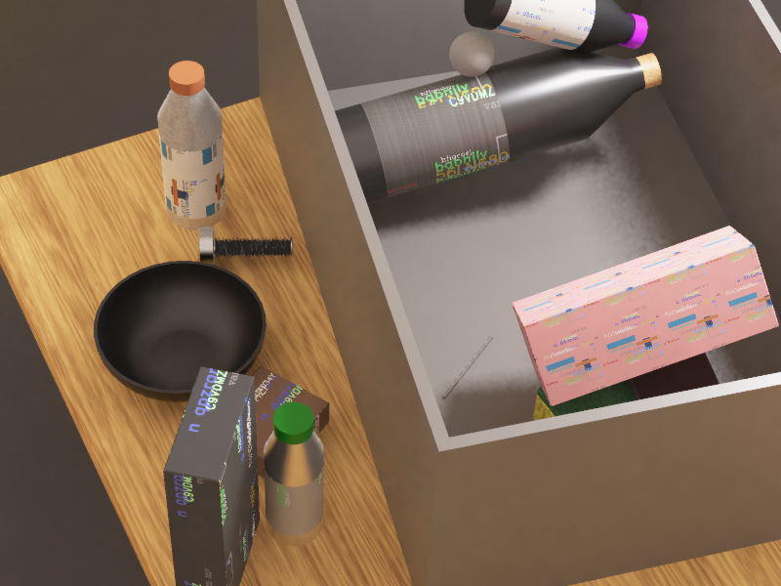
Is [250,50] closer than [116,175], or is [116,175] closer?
[116,175]

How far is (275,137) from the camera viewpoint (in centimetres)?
165.2

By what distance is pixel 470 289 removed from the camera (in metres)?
1.55

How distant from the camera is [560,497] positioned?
125.8cm

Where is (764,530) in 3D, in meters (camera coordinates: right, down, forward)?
(0.298, 0.189, 1.378)

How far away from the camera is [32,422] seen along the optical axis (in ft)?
8.52

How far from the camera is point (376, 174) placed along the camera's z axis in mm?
1529

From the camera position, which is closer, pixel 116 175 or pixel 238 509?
pixel 238 509

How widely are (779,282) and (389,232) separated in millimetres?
354

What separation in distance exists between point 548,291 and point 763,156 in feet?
0.80

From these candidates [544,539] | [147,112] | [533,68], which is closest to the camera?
[544,539]

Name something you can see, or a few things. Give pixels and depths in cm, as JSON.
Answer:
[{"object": "ball", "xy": [472, 54], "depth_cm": 152.4}, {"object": "bottle", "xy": [294, 477], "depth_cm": 130.3}]

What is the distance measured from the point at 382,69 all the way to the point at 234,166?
184 millimetres

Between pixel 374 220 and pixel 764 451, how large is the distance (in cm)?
47.1

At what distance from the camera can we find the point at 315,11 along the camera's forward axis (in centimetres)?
163.4

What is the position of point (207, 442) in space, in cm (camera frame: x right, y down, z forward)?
(-12.7, 10.4, 120.7)

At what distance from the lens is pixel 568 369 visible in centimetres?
137.8

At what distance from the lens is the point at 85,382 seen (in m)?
1.47
